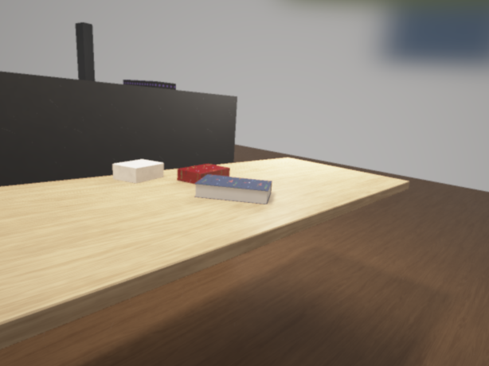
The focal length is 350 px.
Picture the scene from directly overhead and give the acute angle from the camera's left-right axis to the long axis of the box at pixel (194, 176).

approximately 59°

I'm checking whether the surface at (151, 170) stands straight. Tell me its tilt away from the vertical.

approximately 0°

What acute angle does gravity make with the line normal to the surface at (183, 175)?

approximately 89°

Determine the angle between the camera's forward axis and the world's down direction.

approximately 77°

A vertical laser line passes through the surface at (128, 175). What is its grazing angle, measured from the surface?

approximately 0°

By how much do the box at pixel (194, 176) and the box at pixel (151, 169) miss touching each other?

approximately 5 cm

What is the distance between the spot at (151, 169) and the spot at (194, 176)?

approximately 12 cm

